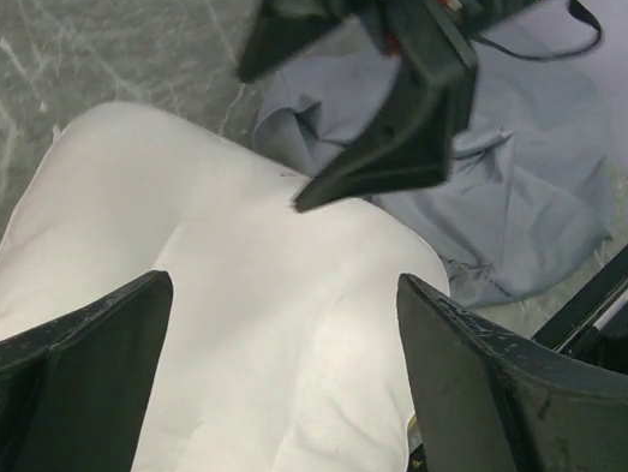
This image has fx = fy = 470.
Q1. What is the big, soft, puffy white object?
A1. a pillow

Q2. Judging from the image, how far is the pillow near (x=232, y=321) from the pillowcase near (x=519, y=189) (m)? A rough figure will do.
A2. 0.38

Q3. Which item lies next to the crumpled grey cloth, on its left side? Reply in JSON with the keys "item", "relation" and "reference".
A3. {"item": "white pillow", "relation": "next to", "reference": "grey cloth"}

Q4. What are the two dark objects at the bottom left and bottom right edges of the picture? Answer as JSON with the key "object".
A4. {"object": "gripper fingers"}

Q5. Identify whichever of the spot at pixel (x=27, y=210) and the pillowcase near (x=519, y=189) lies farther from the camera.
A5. pillowcase near (x=519, y=189)

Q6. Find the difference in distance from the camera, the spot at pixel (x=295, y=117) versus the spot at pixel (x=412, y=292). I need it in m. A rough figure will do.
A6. 0.31

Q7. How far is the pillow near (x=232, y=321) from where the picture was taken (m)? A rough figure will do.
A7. 0.33

